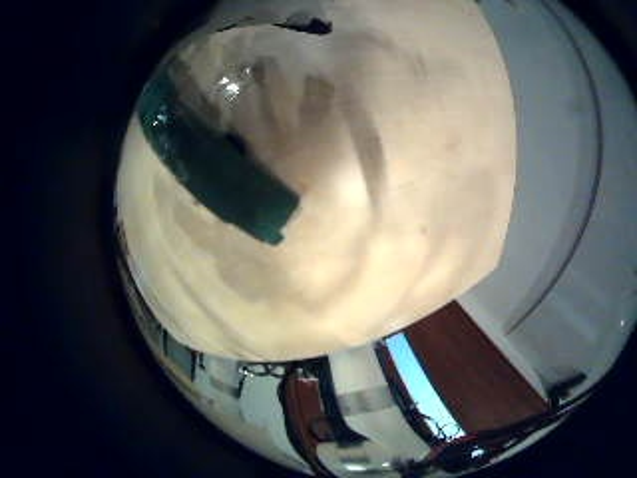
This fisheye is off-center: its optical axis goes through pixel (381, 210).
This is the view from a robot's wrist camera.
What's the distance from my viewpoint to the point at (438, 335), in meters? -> 1.074 meters
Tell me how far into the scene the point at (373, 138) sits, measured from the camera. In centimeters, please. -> 9.6 centimeters
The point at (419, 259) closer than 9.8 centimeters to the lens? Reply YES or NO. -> NO
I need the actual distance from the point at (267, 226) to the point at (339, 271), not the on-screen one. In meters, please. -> 0.076 meters
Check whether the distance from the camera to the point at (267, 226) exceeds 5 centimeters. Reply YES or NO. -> YES
